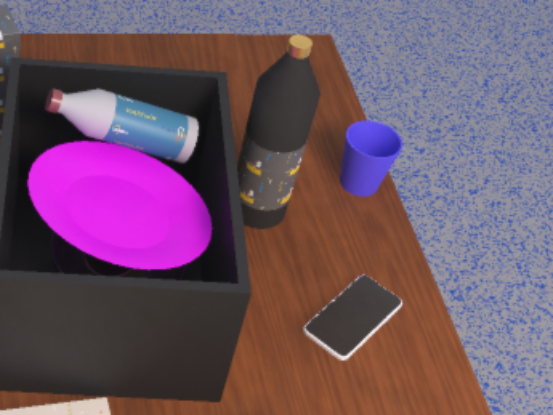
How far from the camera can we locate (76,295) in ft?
3.638

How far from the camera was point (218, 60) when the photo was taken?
5.896ft

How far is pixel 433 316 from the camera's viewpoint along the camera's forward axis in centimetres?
146.7

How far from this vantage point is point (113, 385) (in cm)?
124.0

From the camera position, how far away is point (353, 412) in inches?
52.01

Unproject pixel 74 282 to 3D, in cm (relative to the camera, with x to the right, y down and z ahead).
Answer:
(-22.3, 8.3, 109.4)

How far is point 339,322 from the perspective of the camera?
141.2 centimetres

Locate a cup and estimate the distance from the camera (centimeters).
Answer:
(366,169), 156.3 centimeters

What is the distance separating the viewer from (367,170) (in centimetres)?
156.5

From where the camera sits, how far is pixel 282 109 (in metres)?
1.361

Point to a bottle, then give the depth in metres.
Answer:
(127, 122), 1.298 metres
